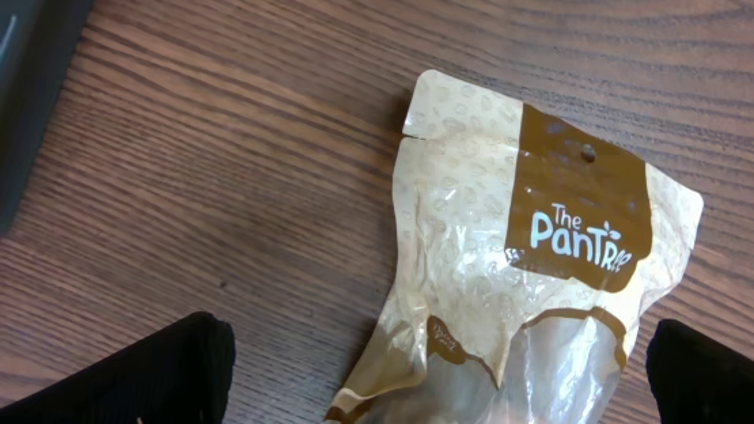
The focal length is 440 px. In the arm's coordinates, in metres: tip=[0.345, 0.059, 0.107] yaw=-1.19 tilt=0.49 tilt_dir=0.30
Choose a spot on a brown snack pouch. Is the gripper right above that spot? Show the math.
Brown snack pouch: at (548, 224)
Going straight down, the gripper lands at: (425, 282)
Error right in the image ≈ 0.043 m
Error up in the image ≈ 0.022 m
Image right, in the arm's axes = (cos(yaw), sin(yaw)) = (cos(-1.19), sin(-1.19)) = (0.372, -0.928)
Image up, in the arm's axes = (-sin(yaw), cos(yaw)) = (0.928, 0.372)
Move = error right × image right + error up × image up = 0.043 × (0.372, -0.928) + 0.022 × (0.928, 0.372) = (0.036, -0.032) m
New position = tip + move = (0.345, 0.059) + (0.036, -0.032) = (0.381, 0.027) m
Distance to move = √(0.036² + (-0.032)²) = 0.048 m
Lined up (within 0.02 m)? 0.048 ≥ 0.02, so no
